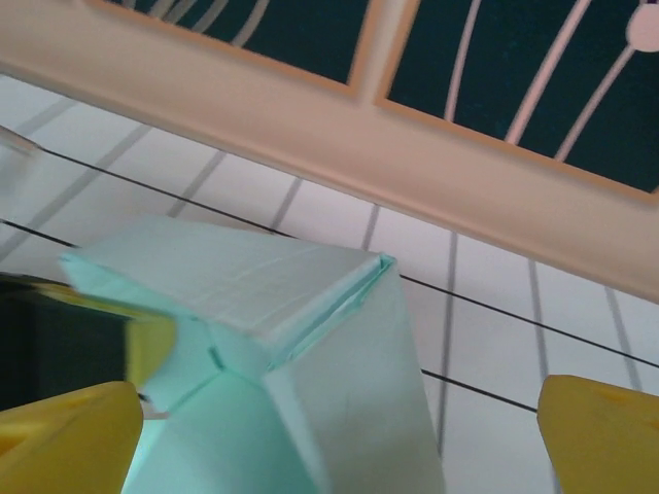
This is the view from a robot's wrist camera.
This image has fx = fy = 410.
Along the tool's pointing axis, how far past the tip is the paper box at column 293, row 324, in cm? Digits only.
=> 1.0
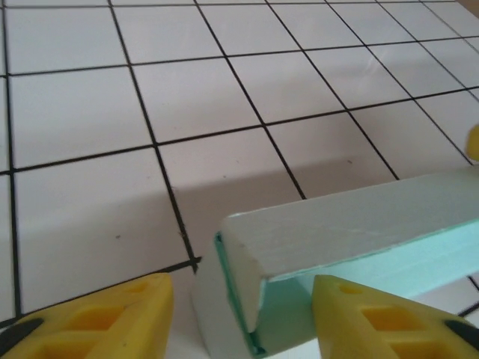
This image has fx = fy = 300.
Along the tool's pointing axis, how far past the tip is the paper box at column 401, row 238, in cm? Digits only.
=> 0.8
